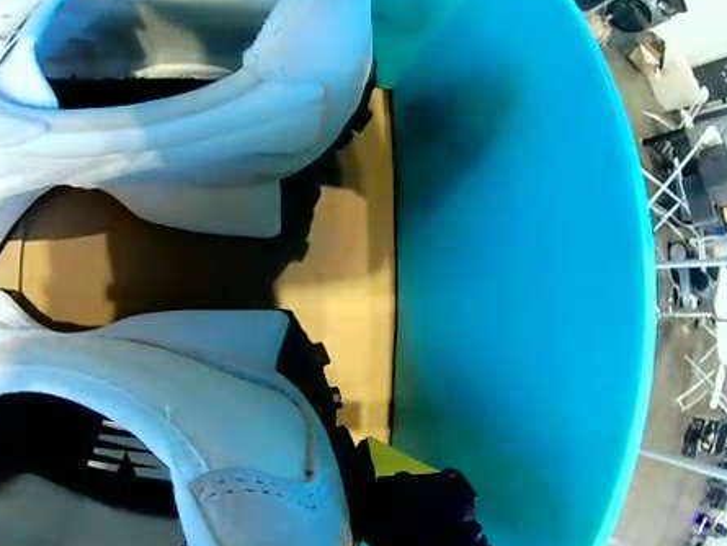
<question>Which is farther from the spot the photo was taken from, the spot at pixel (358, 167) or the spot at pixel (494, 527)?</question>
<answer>spot at pixel (358, 167)</answer>
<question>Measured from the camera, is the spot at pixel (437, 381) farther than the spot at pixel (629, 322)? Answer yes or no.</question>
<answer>Yes.</answer>
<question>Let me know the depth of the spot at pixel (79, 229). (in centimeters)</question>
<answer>13</answer>
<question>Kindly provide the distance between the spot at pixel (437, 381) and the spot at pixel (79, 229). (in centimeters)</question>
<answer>19</answer>
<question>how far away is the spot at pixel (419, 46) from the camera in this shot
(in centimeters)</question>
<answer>16</answer>
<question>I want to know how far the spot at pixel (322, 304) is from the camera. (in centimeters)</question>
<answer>17</answer>
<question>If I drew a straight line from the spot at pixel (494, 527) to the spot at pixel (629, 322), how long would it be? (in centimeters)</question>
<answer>9</answer>
